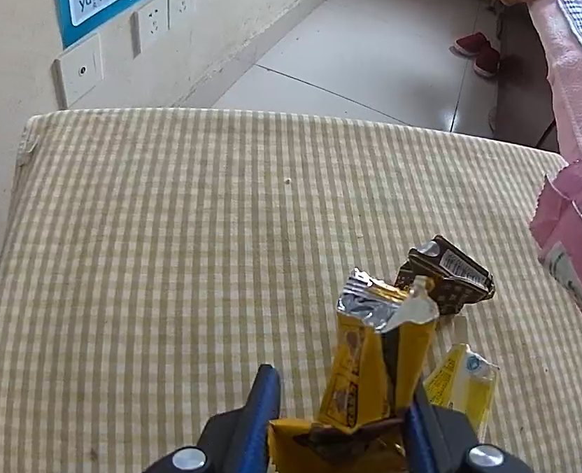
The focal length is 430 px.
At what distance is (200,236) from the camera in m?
0.297

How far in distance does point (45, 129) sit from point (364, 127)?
294 millimetres

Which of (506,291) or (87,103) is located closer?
(506,291)

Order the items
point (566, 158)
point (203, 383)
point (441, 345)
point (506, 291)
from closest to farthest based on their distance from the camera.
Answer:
point (203, 383) → point (441, 345) → point (506, 291) → point (566, 158)

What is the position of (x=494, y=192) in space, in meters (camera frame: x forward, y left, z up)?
(0.371, -0.189, 0.044)

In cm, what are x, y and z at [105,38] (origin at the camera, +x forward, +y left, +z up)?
(57.2, 29.1, 30.6)

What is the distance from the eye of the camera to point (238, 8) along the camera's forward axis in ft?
3.082

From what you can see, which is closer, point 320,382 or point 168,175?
point 320,382

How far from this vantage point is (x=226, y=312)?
26.8 cm

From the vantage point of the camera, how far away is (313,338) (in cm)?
26.7

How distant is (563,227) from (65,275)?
0.965 feet

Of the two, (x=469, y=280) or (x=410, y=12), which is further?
(x=410, y=12)

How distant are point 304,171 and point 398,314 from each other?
0.825 feet

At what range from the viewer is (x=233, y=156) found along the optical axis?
1.130ft

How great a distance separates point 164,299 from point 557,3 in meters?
1.291

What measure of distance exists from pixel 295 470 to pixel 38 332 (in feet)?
0.699

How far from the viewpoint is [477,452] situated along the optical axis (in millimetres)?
70

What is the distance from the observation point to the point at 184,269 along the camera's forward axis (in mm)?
282

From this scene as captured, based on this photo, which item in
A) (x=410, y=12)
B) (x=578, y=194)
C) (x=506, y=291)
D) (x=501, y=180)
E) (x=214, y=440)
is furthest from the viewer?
(x=410, y=12)

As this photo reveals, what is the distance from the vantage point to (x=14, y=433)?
200 mm

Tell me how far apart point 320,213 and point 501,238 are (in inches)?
6.29

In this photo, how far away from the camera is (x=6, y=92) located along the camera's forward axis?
17.06 inches

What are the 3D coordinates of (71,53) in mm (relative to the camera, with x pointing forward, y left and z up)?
(511, 314, 259)
